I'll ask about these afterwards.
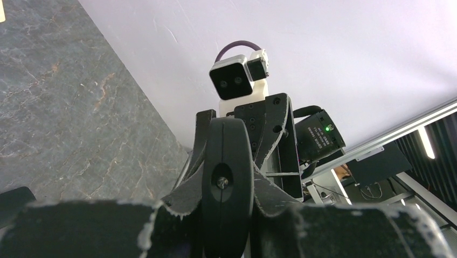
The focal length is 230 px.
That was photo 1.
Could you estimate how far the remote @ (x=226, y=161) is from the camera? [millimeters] About 63 millimeters from the camera.
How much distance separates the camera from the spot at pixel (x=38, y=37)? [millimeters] 455 millimeters or so.
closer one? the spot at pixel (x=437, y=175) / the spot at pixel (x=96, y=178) The spot at pixel (x=96, y=178), by the look of it.
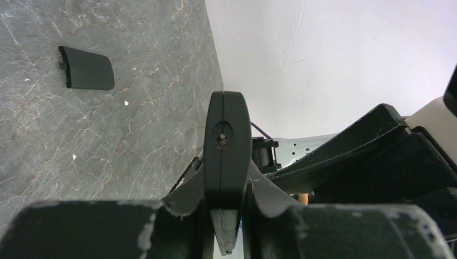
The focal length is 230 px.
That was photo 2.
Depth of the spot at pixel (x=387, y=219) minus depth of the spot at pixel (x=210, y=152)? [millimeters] About -35 millimeters.
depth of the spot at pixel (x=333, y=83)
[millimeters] Close to 732 millimeters.
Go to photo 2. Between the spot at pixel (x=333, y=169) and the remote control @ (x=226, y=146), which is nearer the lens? Pretty sure it's the remote control @ (x=226, y=146).
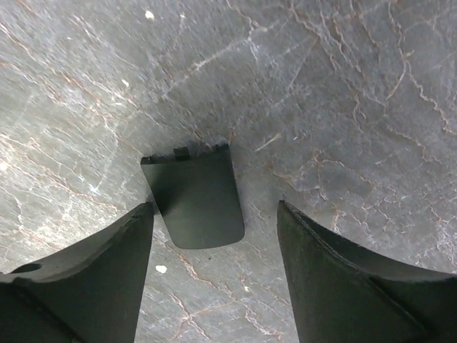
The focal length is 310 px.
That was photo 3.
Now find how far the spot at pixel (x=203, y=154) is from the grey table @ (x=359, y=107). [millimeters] Best guess: 65 millimeters.
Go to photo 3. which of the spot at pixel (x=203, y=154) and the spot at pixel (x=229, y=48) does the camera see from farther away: The spot at pixel (x=203, y=154) is the more distant one.
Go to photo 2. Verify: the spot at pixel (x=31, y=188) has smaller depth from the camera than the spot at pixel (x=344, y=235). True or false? False
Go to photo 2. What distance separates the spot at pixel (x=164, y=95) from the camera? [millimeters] 380 millimeters, roughly.
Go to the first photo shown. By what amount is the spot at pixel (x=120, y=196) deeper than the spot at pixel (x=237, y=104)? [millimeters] by 172 millimeters
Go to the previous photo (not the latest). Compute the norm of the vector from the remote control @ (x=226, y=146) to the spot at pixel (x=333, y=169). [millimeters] Just about 134 millimeters.
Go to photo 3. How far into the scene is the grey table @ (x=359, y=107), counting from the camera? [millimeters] The grey table @ (x=359, y=107) sits about 122 millimeters away.
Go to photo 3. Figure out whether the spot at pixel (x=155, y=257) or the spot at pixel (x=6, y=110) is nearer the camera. Closer: the spot at pixel (x=6, y=110)
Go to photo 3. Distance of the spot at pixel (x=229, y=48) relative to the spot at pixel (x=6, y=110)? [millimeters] Straight line: 91 millimeters.
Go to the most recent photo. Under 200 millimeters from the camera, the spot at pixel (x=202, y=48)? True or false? True
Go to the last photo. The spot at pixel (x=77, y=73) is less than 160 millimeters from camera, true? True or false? True
